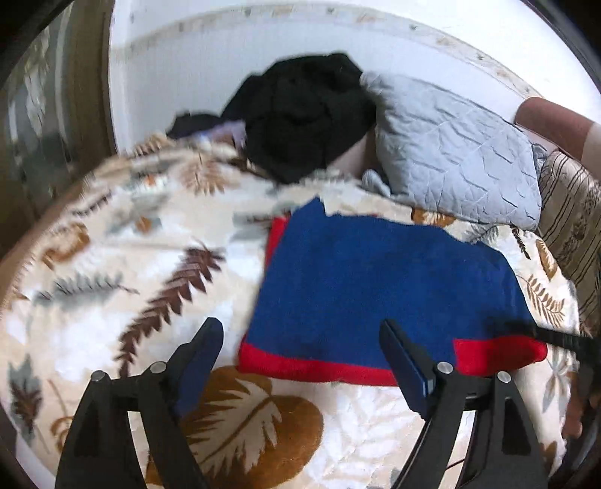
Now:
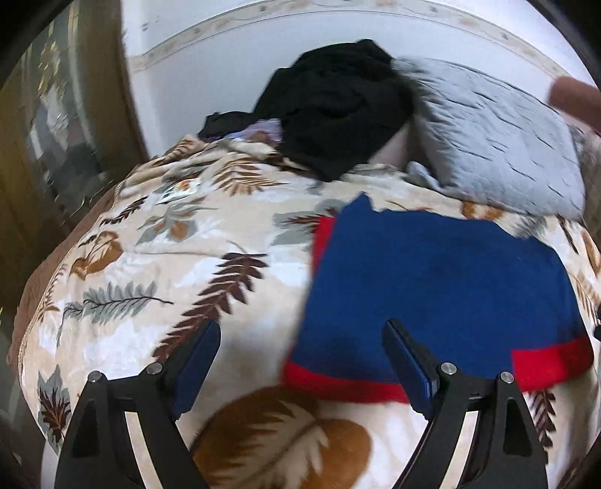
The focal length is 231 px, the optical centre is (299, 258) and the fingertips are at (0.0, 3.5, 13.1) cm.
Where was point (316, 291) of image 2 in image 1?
[269, 283]
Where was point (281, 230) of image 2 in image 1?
[239, 228]
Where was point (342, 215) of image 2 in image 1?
[296, 217]
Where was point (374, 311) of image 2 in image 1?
[325, 302]
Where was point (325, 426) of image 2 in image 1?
[278, 402]
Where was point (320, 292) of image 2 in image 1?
[273, 284]
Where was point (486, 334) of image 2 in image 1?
[430, 325]
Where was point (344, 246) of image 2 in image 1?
[295, 243]
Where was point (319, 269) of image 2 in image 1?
[272, 264]
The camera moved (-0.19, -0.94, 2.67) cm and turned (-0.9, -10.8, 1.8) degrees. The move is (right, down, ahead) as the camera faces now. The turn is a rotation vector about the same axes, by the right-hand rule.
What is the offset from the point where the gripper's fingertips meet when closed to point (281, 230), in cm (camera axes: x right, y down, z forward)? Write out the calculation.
Same point in image 1: (239, 228)
Lens distortion: small
Without the rotation = (239, 228) rotated by (0.9, 10.8, -1.8) degrees = (283, 226)
Disparity in y = 226 − 230 = -4 px, too small to triangulate
Estimated depth ≈ 31.9 cm
Right of the camera = (x − centre x) × depth / focal length = (281 − 299) × 31.9 / 231 = -2.5 cm
Down from the camera = (y − centre y) × depth / focal length = (230 − 258) × 31.9 / 231 = -3.9 cm
From the fingertips = (right, down, depth) − fingertips = (-2.5, -3.9, 31.9) − (0.0, 3.5, 13.1) = (-2.5, -7.4, 18.8) cm
Between the fingers? no
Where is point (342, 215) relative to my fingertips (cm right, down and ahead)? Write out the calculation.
Same point in image 1: (296, 217)
Lens distortion: small
Without the rotation = (296, 217) rotated by (0.9, 10.8, -1.8) degrees = (339, 212)
Disparity in x = 339 − 342 = -3 px, too small to triangulate
Estimated depth ≈ 28.2 cm
Right of the camera ≈ 5.4 cm
Down from the camera ≈ -5.4 cm
From the fingertips = (right, down, depth) − fingertips = (5.4, -5.4, 28.2) − (0.0, 3.5, 13.1) = (5.4, -8.9, 15.1) cm
Between the fingers? no
